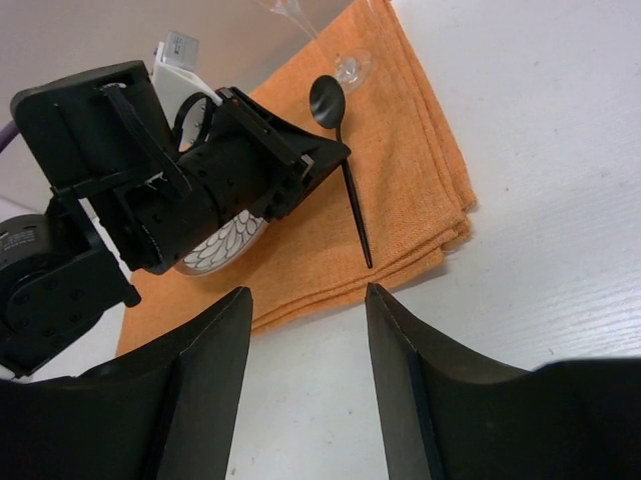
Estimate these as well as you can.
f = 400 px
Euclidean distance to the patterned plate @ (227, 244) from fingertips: 32.4 cm
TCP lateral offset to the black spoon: right 1.2 cm
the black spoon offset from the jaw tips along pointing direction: 27.2 cm
